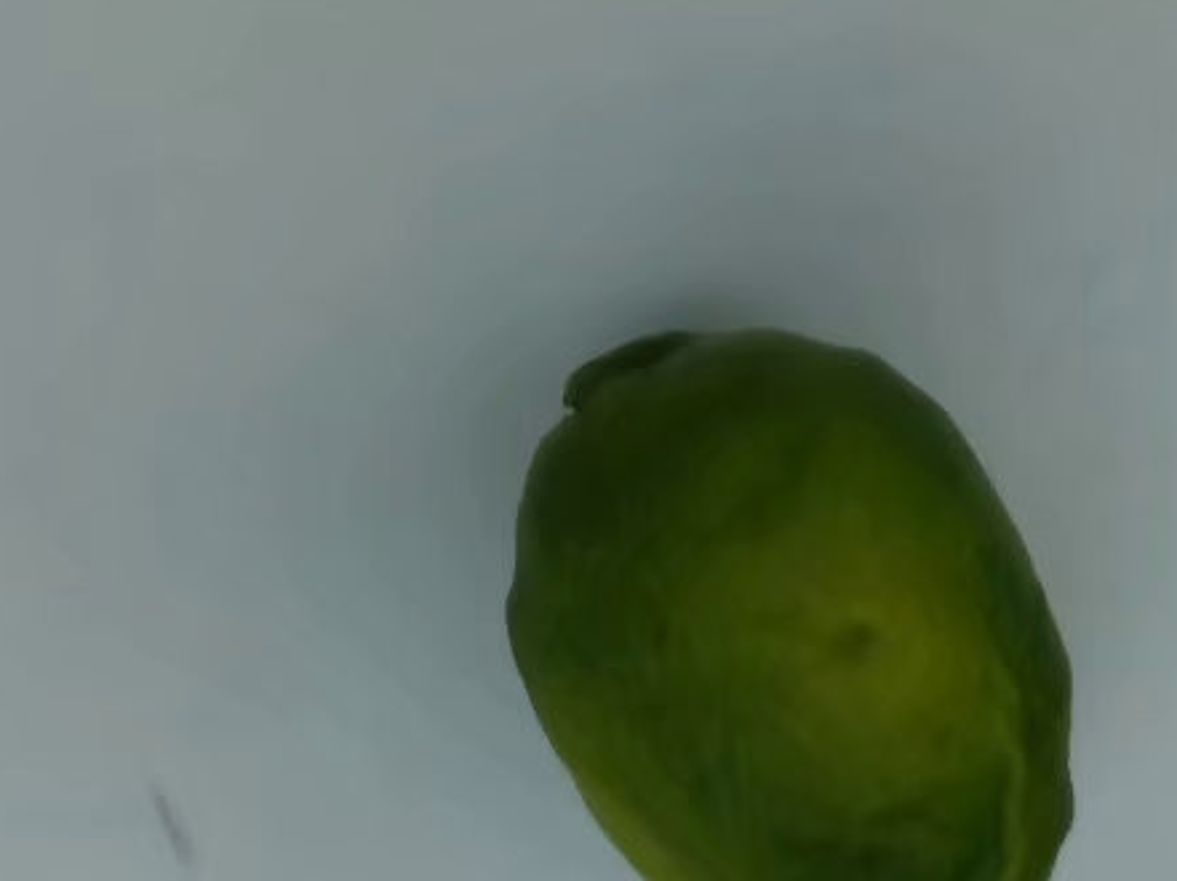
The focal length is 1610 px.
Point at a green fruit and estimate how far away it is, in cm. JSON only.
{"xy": [783, 634], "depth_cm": 16.8}
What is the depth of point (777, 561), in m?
0.17
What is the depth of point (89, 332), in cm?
22.3
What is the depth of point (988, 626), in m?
0.17
